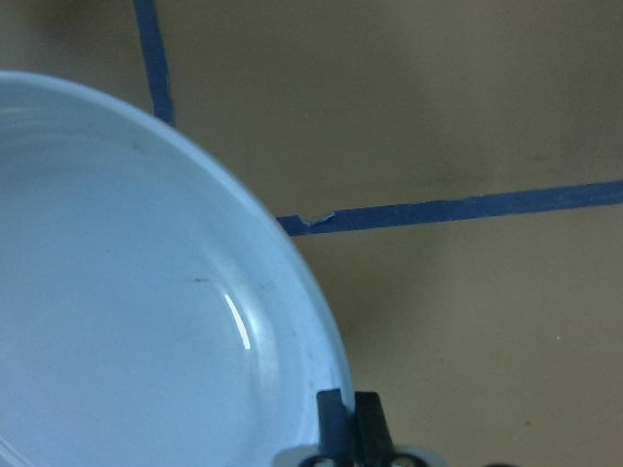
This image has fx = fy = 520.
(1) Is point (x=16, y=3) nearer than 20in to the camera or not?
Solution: yes
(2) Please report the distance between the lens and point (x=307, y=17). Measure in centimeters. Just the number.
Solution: 21.7
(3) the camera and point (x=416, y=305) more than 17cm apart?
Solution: yes
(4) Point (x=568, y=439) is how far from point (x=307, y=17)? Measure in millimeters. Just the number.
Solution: 231
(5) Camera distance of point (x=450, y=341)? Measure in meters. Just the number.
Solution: 0.244
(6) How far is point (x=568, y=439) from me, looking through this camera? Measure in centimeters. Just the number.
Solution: 25.0
